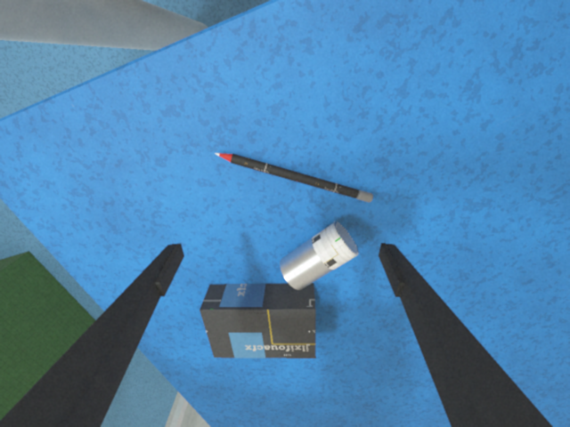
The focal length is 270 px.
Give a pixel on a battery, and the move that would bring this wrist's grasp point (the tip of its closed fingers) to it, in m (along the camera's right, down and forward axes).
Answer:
(318,256), offset (0.029, 0.016, 0.077)

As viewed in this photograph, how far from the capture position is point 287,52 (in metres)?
0.18

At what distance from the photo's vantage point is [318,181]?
0.21 metres

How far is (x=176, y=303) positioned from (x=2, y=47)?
1309 mm

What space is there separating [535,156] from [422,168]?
81 millimetres

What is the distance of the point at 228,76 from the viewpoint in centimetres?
18.8

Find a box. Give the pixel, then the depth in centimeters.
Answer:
[260,320], 25.6 centimeters

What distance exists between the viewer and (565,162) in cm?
20.6

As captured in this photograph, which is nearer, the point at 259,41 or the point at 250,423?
the point at 259,41

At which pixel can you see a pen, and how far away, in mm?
(297, 176), 213 mm

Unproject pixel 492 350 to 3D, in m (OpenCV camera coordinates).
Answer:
(0.239, 0.158, 0.315)

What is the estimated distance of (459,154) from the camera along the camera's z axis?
0.21 meters

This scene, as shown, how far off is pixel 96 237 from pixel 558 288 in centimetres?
44.8

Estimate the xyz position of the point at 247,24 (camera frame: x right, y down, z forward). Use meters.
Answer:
(-0.024, -0.119, 0.173)

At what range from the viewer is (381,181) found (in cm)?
22.0

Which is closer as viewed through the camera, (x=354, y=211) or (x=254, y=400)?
(x=354, y=211)

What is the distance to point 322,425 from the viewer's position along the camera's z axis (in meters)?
0.42

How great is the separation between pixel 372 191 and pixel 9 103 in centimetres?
148.1

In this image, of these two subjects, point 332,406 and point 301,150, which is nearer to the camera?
point 301,150

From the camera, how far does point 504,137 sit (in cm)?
19.9
